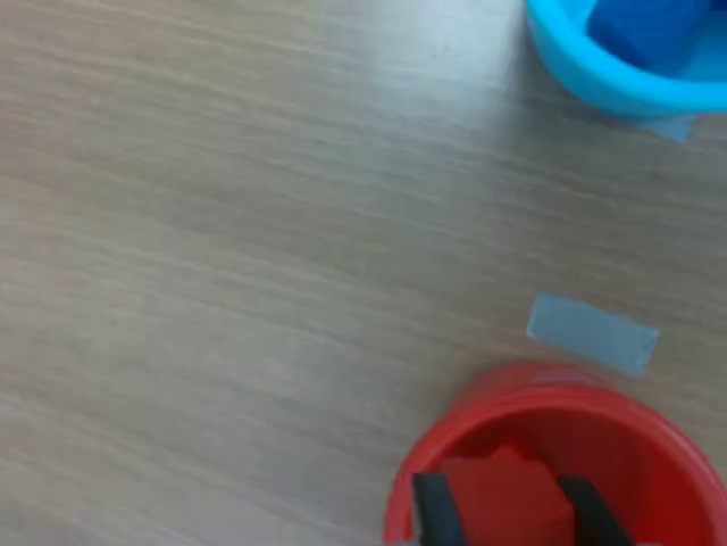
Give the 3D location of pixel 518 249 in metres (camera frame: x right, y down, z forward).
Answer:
(0.058, -0.009, 0.257)

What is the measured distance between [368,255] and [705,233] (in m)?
0.12

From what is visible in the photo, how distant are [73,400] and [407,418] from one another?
0.14 metres

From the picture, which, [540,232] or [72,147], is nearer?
[540,232]

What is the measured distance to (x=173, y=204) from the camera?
0.919 feet

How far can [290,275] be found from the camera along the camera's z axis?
0.898 feet

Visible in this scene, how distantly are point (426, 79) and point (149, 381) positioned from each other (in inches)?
6.47

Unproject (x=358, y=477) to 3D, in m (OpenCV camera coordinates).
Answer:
(-0.002, 0.080, 0.276)

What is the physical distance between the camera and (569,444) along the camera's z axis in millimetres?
252

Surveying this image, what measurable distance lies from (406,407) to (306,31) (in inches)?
5.85

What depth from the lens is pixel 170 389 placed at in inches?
11.30

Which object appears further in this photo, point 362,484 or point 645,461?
point 362,484

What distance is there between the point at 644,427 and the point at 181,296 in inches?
7.12

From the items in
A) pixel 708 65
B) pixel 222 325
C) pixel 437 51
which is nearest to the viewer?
pixel 708 65

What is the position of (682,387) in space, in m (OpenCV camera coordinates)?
(0.114, 0.040, 0.251)

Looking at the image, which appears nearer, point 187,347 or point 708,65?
point 708,65

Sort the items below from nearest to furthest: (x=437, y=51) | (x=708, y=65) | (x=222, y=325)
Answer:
1. (x=708, y=65)
2. (x=437, y=51)
3. (x=222, y=325)

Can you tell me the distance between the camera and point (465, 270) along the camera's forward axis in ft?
0.86

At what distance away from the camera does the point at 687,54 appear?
23.5 centimetres

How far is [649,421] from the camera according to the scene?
0.18 m

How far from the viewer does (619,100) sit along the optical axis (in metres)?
0.20

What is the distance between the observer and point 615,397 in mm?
184
